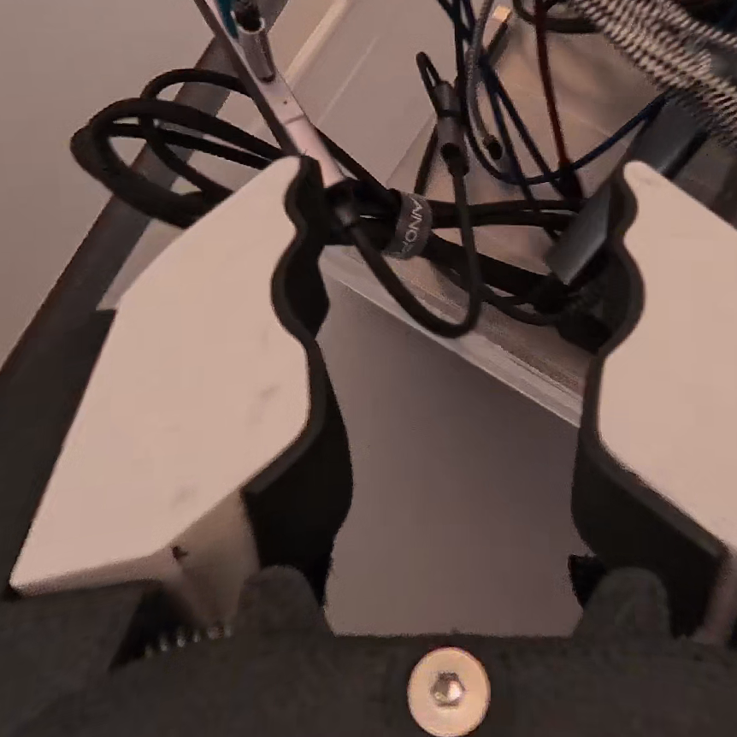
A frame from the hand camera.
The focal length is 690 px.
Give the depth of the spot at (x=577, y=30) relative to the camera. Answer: Approximately 28.6 centimetres.
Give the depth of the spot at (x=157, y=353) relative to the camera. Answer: Approximately 9.0 centimetres.
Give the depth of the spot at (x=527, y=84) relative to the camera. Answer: Approximately 29.5 centimetres.
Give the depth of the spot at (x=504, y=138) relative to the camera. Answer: Approximately 28.0 centimetres.
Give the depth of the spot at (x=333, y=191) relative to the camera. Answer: Approximately 19.2 centimetres.
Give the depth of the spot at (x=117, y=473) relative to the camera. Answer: Approximately 7.9 centimetres.
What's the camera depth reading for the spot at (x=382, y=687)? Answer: Around 5.7 centimetres.
